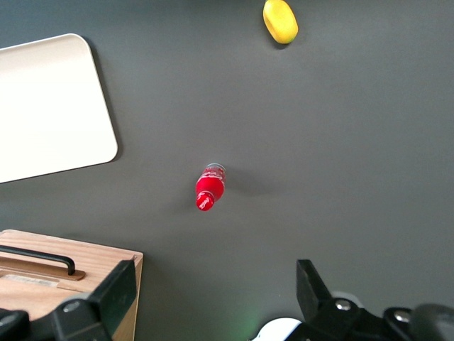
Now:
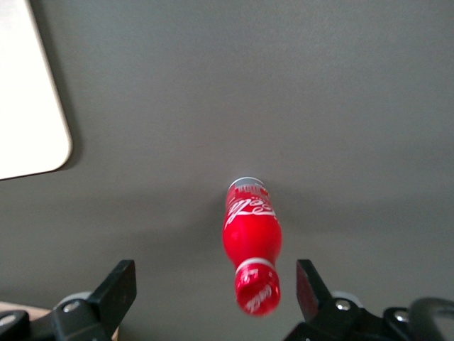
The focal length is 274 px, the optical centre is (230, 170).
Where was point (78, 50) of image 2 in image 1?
[122, 97]
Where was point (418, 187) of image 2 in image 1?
[310, 167]
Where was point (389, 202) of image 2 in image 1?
[294, 176]
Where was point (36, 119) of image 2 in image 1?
[99, 134]
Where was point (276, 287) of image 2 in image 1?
[212, 200]
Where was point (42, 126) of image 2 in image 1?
[102, 138]
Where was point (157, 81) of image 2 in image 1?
[163, 112]
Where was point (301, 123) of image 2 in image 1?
[241, 133]
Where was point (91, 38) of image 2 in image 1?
[129, 91]
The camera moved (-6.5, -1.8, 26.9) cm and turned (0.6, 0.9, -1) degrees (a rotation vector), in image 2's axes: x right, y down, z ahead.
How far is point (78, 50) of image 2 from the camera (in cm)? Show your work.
Same point in image 1: (122, 97)
Lens distortion: small
Corrected for the turn = (122, 97) rotated by (-0.6, -0.9, 1) degrees = (119, 98)
Parallax in y = 98 - 50 = 48 px
Pixels from centre = 98 - 170 = -72 px
Depth = (focal length * move down - pixels from centre * move ahead) / parallax = (274 * (-1.8) - (-72) * 26.9) / 48 = (-493.2 - (-1936.8)) / 48 = 1443.6 / 48 = 30.1 cm
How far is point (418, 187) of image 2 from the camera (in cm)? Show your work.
Same point in image 1: (310, 167)
Lens distortion: small
Corrected for the turn = (310, 167) rotated by (-0.6, -0.9, 1) degrees = (305, 171)
Parallax in x = 305 - 418 = -113 px
Pixels from centre = 305 - 230 = 75 px
Depth = (focal length * move right - pixels from centre * move ahead) / parallax = (274 * (-6.5) - 75 * 26.9) / (-113) = (-1781 - 2017.5) / (-113) = -3798.5 / (-113) = 33.6 cm
